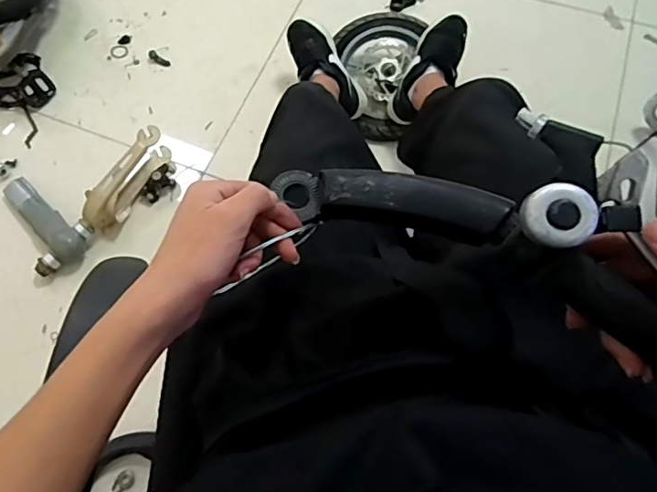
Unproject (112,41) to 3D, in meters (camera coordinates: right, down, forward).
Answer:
(-0.554, -0.526, 1.262)

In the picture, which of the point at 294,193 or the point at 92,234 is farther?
the point at 92,234

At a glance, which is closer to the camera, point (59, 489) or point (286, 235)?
point (59, 489)

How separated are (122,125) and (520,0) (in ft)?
3.48

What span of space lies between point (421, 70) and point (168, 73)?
60.1cm

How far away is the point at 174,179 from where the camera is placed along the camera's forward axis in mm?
1116

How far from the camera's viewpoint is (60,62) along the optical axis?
122.4cm

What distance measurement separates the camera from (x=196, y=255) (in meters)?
0.31

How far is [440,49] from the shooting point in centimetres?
109.0

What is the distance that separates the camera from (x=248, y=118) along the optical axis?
1198 mm

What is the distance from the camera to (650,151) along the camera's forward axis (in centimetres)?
124.1

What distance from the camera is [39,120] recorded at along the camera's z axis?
1.16 meters

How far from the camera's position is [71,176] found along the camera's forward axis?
109.6 cm

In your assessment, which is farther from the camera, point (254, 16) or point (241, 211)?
point (254, 16)

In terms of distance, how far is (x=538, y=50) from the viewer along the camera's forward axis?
52.13 inches

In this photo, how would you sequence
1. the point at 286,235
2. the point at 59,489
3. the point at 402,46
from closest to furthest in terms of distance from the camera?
1. the point at 59,489
2. the point at 286,235
3. the point at 402,46

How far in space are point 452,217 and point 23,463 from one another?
0.28 meters

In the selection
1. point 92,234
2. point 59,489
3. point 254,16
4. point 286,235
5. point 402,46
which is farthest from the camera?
point 254,16

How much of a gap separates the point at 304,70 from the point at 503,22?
0.58 meters

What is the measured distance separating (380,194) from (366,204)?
0.01 meters

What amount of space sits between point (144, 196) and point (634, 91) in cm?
114.3

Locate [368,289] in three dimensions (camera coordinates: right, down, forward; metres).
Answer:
(0.030, 0.034, 0.447)

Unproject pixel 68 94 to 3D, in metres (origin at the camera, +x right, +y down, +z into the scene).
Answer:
(-0.636, -0.370, 1.194)
